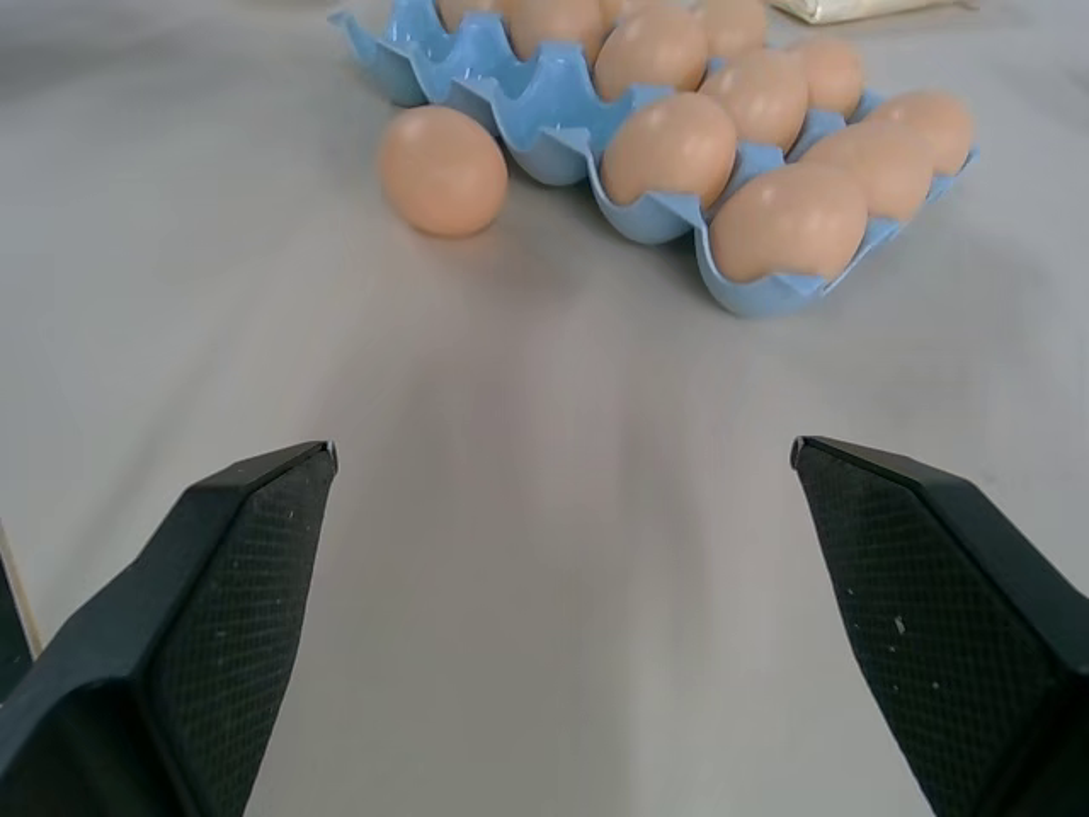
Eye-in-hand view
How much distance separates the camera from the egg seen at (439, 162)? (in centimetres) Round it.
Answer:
22
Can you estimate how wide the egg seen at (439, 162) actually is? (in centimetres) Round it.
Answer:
4
